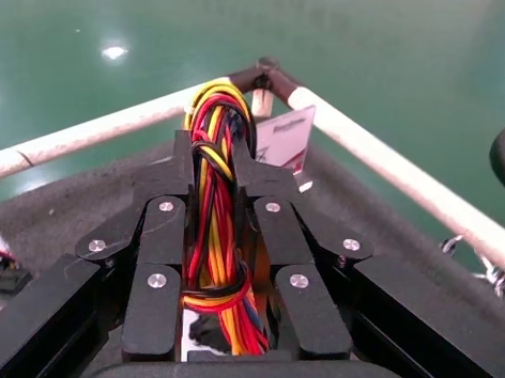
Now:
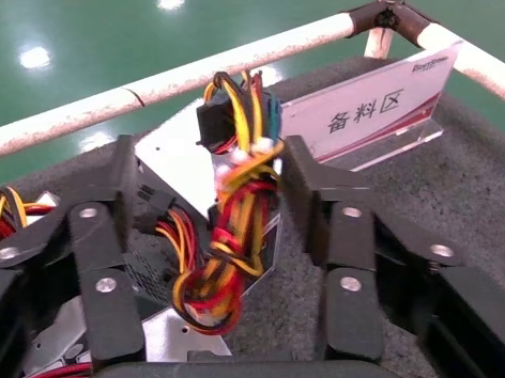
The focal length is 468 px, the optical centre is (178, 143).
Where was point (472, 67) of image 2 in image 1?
[329, 128]
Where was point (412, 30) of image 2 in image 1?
[284, 92]
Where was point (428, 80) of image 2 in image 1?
[290, 139]
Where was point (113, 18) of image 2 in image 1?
[50, 68]
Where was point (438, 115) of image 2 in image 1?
[308, 169]
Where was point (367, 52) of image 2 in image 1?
[253, 111]
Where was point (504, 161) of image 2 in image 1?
[362, 210]
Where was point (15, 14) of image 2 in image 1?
out of view
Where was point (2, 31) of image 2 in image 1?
out of view
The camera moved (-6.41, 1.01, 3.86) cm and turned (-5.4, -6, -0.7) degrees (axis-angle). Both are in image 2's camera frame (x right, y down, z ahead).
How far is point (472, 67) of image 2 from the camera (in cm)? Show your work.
Match in image 1: (329, 128)
Lens distortion: small
With the camera's turn undone = (329, 128) rotated by (5.4, 6, 0.7) degrees = (387, 84)
Parallax in x = 387 - 472 = -85 px
Pixels from centre = 387 - 178 = 209 px
Depth = (focal length · move right - pixels from centre · move ahead) / parallax = (468 · (-6.41) - 209 · 3.86) / (-85) = (-2999.88 - 806.74) / (-85) = -3806.62 / (-85) = 44.8 cm
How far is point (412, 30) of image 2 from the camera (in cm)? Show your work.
Match in image 1: (284, 92)
Lens distortion: small
With the camera's turn undone = (284, 92) rotated by (5.4, 6, 0.7) degrees = (340, 46)
Parallax in x = 340 - 412 = -72 px
Pixels from centre = 340 - 178 = 162 px
Depth = (focal length · move right - pixels from centre · move ahead) / parallax = (468 · (-6.41) - 162 · 3.86) / (-72) = (-2999.88 - 625.32) / (-72) = -3625.2 / (-72) = 50.3 cm
